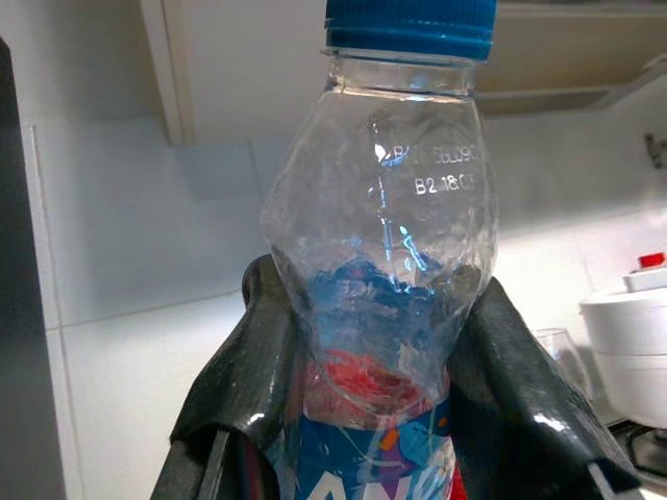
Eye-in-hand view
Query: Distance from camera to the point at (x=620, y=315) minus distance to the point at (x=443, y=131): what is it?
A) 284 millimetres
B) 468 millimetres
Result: B
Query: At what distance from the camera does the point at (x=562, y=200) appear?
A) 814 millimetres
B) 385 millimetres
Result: A
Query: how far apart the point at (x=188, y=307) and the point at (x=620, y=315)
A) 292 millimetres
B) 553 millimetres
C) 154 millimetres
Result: B
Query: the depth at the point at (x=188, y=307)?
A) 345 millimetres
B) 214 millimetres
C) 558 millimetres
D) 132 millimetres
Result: C
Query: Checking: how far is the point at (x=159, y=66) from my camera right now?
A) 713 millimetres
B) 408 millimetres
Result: B
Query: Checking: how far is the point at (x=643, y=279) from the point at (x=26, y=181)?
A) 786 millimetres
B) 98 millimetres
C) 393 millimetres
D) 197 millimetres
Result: A
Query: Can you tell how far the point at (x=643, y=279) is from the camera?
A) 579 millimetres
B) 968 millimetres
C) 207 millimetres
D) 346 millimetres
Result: A
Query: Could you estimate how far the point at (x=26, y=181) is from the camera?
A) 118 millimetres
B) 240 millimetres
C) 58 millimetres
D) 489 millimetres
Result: D
